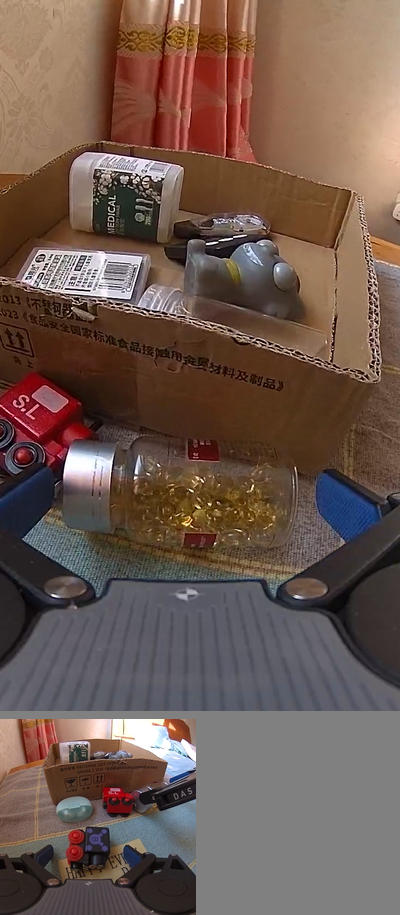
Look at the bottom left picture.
### Check which of the spot at (53, 840) and the black toy train car near (89, 848) is farther from the camera.
the spot at (53, 840)

### What is the depth value of the spot at (156, 796)? No need to be exact.
~0.12 metres

### So how far away from us is the spot at (159, 823) in this picture? No need to be exact.
~0.19 metres

### Need depth of the spot at (171, 815) from the camera. No need to be exact.
~0.21 metres

